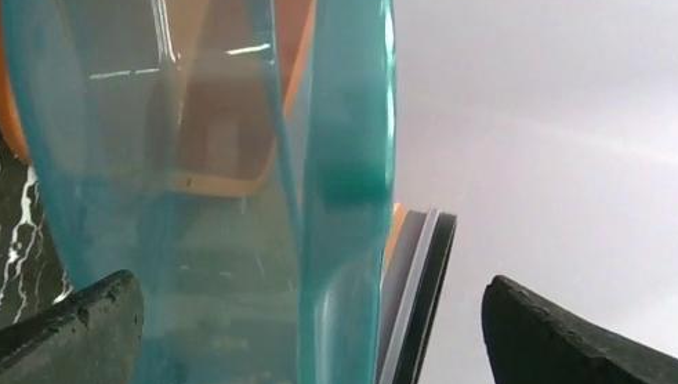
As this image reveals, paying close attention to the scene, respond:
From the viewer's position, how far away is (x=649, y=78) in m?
0.78

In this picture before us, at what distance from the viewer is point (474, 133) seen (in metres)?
0.82

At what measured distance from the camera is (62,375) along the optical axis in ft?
0.33

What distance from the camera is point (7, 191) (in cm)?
39.8

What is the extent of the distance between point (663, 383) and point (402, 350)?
1.417ft

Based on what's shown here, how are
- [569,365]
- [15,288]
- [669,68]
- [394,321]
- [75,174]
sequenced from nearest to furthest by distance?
1. [569,365]
2. [75,174]
3. [15,288]
4. [394,321]
5. [669,68]

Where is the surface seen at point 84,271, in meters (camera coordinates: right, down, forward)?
(-0.085, 0.026, 0.195)

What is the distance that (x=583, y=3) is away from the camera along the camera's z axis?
2.624 ft

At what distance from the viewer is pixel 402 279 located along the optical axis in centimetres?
51.3

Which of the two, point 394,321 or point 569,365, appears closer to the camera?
point 569,365

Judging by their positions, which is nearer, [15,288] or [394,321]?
[15,288]

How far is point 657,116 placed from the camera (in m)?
0.77

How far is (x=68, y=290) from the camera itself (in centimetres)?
49.7

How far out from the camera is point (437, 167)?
0.83m

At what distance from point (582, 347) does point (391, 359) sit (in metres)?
0.42

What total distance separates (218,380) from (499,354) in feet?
0.37

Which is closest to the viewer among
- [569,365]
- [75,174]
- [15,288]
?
[569,365]

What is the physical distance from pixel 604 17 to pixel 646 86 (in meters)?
0.11

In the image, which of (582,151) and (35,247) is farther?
(582,151)

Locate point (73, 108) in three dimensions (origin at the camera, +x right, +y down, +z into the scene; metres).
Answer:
(-0.080, -0.025, 0.177)

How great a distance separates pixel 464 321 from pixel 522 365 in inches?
28.75

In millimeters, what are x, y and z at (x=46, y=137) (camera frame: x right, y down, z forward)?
(-90, -17, 180)

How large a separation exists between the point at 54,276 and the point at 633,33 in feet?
2.42
